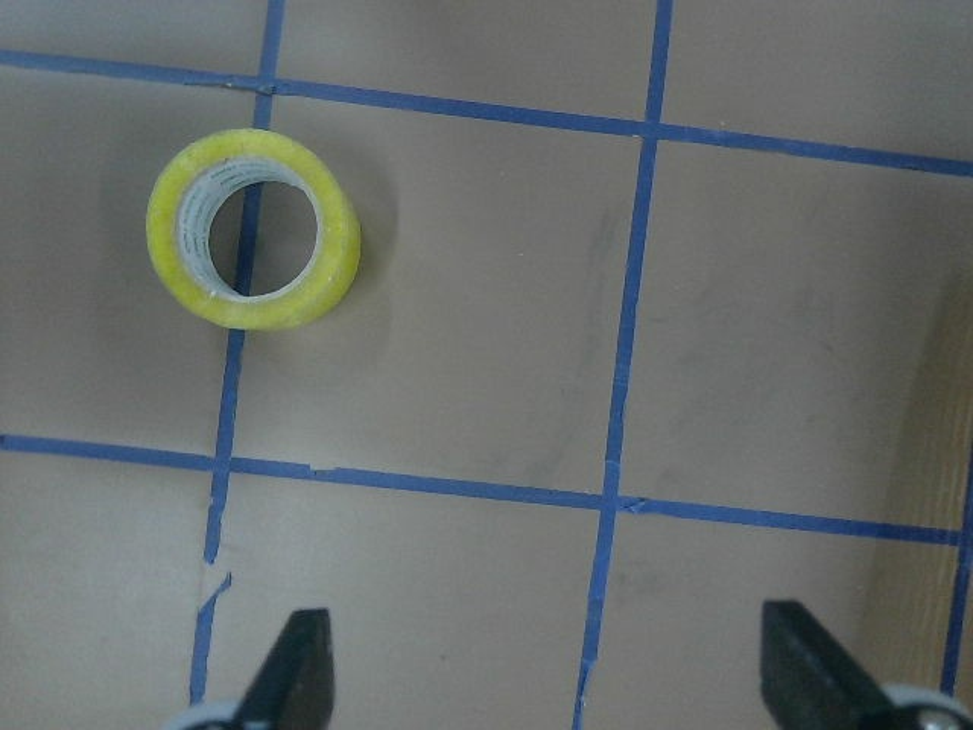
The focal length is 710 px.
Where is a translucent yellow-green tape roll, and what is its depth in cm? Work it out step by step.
Pixel: (228, 160)
Opposite edges: (146, 229), (359, 229)
Size in the image = 359 - 146 = 213 px
Actual size ~ 11.3 cm
Distance from the camera = focal length * actual size / size in the image = 710 * 11.3 / 213 = 37.7 cm
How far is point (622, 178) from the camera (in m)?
0.441
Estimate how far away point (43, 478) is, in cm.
43.5
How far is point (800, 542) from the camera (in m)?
0.450
